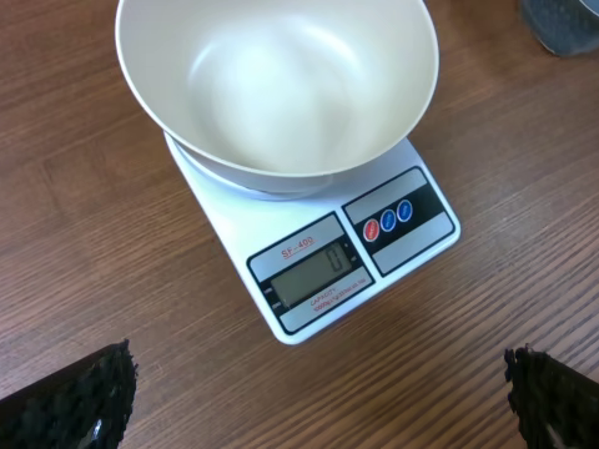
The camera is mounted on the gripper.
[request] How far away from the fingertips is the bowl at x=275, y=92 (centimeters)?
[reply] 21.9 cm
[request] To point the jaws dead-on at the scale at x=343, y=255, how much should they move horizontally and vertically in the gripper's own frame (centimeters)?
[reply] right by 0.9 cm / down by 6.4 cm
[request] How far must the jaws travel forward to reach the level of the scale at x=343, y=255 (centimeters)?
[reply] 16.2 cm
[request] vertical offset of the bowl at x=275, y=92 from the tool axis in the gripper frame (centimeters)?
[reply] up by 3.2 cm
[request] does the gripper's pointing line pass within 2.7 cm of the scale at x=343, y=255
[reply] no
